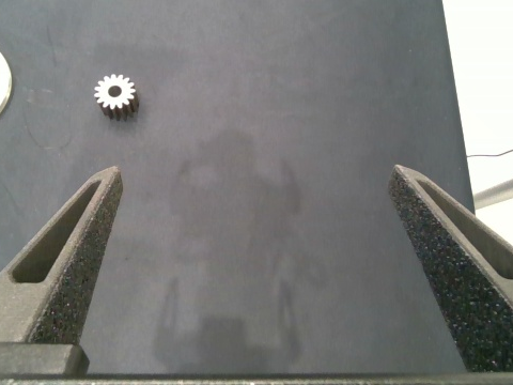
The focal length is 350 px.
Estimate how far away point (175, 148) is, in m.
0.379
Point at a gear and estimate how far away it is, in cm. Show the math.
Location: (115, 95)
Endpoints: (104, 78), (130, 115)
Apparent size = √((130 - 104)² + (115 - 78)²) = 45 px
Physical size ≈ 4.6 cm
Depth = focal length × physical size / apparent size = 350 × 4.6 / 45 = 35.8 cm
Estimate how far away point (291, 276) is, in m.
0.346
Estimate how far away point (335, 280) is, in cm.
34.7
